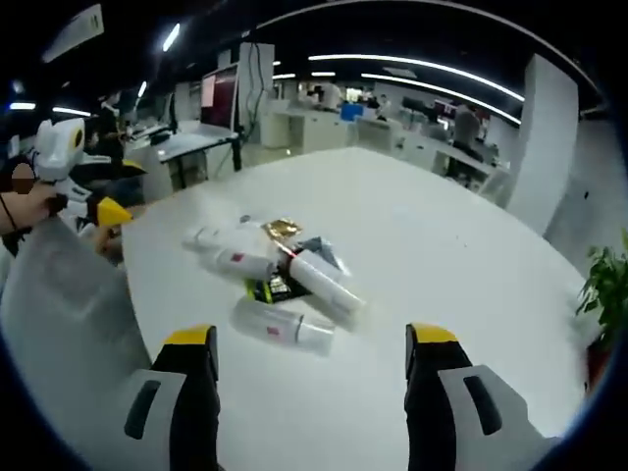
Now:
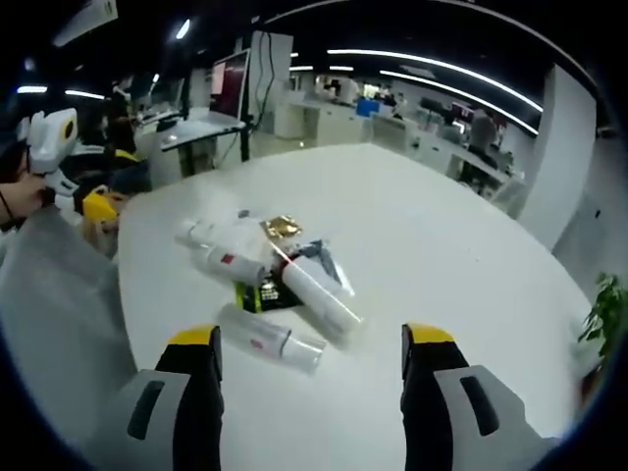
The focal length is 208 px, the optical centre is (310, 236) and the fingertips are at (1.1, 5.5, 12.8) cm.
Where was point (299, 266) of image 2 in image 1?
[304, 259]
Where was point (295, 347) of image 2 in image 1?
[309, 331]
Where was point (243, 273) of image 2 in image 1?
[254, 269]
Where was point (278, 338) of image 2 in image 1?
[291, 324]
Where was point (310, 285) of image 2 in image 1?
[315, 275]
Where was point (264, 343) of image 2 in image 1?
[280, 330]
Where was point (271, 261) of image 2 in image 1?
[277, 257]
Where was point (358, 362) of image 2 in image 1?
[366, 341]
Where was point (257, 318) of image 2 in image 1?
[271, 308]
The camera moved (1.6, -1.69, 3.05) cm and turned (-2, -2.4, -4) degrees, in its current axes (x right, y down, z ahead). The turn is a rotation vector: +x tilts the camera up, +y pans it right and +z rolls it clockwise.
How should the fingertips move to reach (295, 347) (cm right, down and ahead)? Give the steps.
Match in image 1: (309, 331)
Lens distortion: too large to triangulate
Depth: about 20.7 cm
Right of the camera: about -1.6 cm
Down from the camera: about 12.4 cm
Offset = (right, down, depth) - fingertips = (-1.6, 12.4, 20.7) - (1.1, 5.5, 12.8) = (-2.7, 6.9, 7.9) cm
If I closed now, would that point be between the fingertips? no
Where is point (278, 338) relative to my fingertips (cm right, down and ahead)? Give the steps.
Match in image 1: (291, 324)
Lens distortion: too large to triangulate
Depth: about 19.8 cm
Right of the camera: about -3.4 cm
Down from the camera: about 10.7 cm
Offset = (right, down, depth) - fingertips = (-3.4, 10.7, 19.8) - (1.1, 5.5, 12.8) = (-4.5, 5.2, 7.0) cm
If I closed now, would that point be between the fingertips? no
